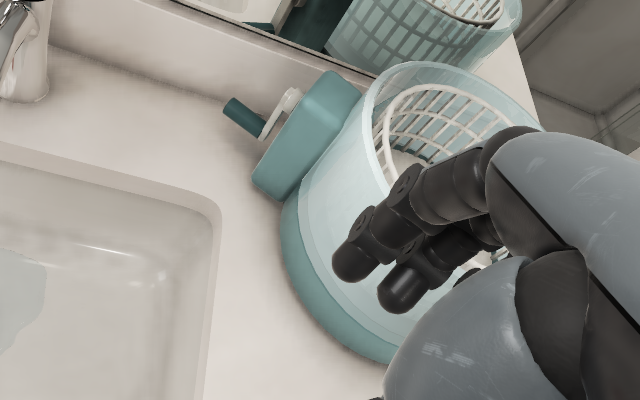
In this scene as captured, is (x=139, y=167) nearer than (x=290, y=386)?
No

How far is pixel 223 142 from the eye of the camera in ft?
2.087

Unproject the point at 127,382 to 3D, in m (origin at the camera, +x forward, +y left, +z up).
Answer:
(0.602, 0.211, -0.200)

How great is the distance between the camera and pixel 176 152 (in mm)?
599

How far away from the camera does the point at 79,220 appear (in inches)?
24.67

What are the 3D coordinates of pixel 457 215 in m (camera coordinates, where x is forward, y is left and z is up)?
(0.155, -0.039, -0.004)

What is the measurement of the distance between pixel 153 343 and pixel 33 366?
0.123 meters

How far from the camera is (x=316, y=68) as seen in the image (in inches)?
24.52

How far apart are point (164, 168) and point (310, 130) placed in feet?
0.548

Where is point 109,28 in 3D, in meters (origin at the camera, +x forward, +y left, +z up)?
(0.576, 0.221, 0.180)

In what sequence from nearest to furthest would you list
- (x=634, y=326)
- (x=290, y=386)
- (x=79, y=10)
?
(x=634, y=326) → (x=290, y=386) → (x=79, y=10)

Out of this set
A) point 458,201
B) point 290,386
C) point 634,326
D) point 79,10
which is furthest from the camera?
point 79,10

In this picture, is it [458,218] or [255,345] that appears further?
[255,345]

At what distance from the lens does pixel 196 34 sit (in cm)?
58.3

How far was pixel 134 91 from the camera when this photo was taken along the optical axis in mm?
616

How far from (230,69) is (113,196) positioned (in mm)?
191

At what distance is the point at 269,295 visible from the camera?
22.09 inches

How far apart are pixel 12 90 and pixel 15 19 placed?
0.129 m

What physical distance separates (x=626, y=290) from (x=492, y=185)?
1.92 inches

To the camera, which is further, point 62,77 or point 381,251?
point 62,77

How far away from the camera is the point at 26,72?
0.519m

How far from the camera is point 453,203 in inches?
5.93

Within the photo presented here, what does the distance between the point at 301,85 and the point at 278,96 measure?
0.033 metres
